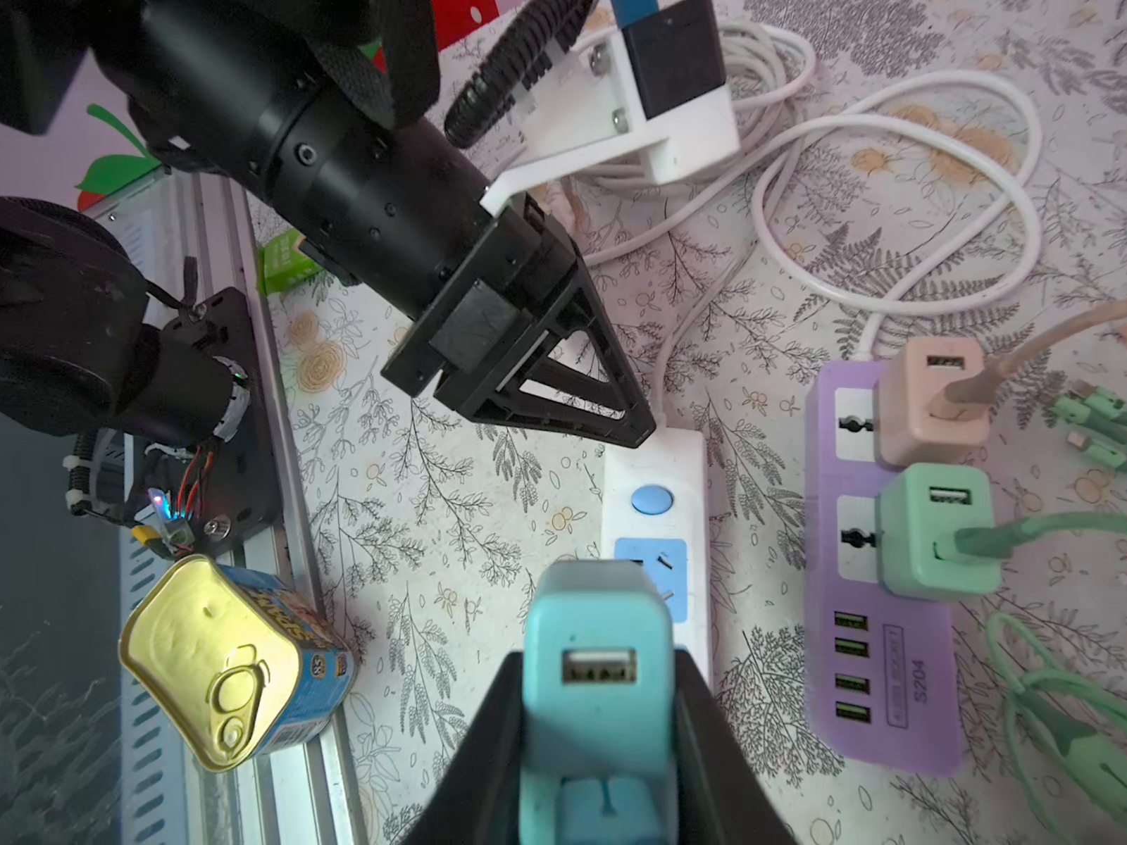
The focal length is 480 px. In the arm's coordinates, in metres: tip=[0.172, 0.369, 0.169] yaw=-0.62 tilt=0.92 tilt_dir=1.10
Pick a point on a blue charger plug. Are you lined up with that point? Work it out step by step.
Blue charger plug: at (594, 629)
Going straight down, the gripper lands at: (593, 682)
Offset right in the picture ≈ 0.005 m
Offset up in the picture ≈ 0.008 m
Picture right, in the arm's axes = (cos(yaw), sin(yaw)) = (cos(-0.62), sin(-0.62)) = (0.814, -0.581)
Picture up, in the arm's axes = (-sin(yaw), cos(yaw)) = (0.581, 0.814)
Move = offset right * picture right + offset up * picture up = 0.005 * (0.814, -0.581) + 0.008 * (0.581, 0.814) = (0.009, 0.004) m
New position = tip + move = (0.172, 0.369) + (0.009, 0.004) = (0.181, 0.373) m
Length of the move = sqrt(0.009^2 + 0.004^2) = 0.010 m
Lined up (within 0.02 m)? 0.010 < 0.02, so yes
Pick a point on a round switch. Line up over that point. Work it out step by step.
Round switch: at (651, 501)
Going straight down, the gripper lands at: (593, 682)
Offset right in the picture ≈ 0.005 m
Offset up in the picture ≈ 0.066 m
Picture right, in the arm's axes = (cos(yaw), sin(yaw)) = (cos(-0.62), sin(-0.62)) = (0.814, -0.581)
Picture up, in the arm's axes = (-sin(yaw), cos(yaw)) = (0.581, 0.814)
Move = offset right * picture right + offset up * picture up = 0.005 * (0.814, -0.581) + 0.066 * (0.581, 0.814) = (0.042, 0.051) m
New position = tip + move = (0.172, 0.369) + (0.042, 0.051) = (0.214, 0.420) m
Length of the move = sqrt(0.042^2 + 0.051^2) = 0.066 m
Lined up to begin with (within 0.02 m)? 0.066 >= 0.02, so no
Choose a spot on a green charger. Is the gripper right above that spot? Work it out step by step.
Green charger: at (937, 527)
Going straight down, the gripper lands at: (593, 682)
Offset right in the picture ≈ 0.104 m
Offset up in the picture ≈ 0.040 m
Picture right, in the arm's axes = (cos(yaw), sin(yaw)) = (cos(-0.62), sin(-0.62)) = (0.814, -0.581)
Picture up, in the arm's axes = (-sin(yaw), cos(yaw)) = (0.581, 0.814)
Move = offset right * picture right + offset up * picture up = 0.104 * (0.814, -0.581) + 0.040 * (0.581, 0.814) = (0.108, -0.028) m
New position = tip + move = (0.172, 0.369) + (0.108, -0.028) = (0.280, 0.341) m
Length of the move = sqrt(0.108^2 + (-0.028)^2) = 0.112 m
Lined up (within 0.02 m)? 0.112 >= 0.02, so no
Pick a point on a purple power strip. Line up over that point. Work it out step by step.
Purple power strip: at (882, 659)
Going straight down, the gripper lands at: (593, 682)
Offset right in the picture ≈ 0.094 m
Offset up in the picture ≈ 0.001 m
Picture right, in the arm's axes = (cos(yaw), sin(yaw)) = (cos(-0.62), sin(-0.62)) = (0.814, -0.581)
Picture up, in the arm's axes = (-sin(yaw), cos(yaw)) = (0.581, 0.814)
Move = offset right * picture right + offset up * picture up = 0.094 * (0.814, -0.581) + 0.001 * (0.581, 0.814) = (0.077, -0.054) m
New position = tip + move = (0.172, 0.369) + (0.077, -0.054) = (0.249, 0.315) m
Length of the move = sqrt(0.077^2 + (-0.054)^2) = 0.094 m
Lined up to begin with (within 0.02 m)? 0.094 >= 0.02, so no
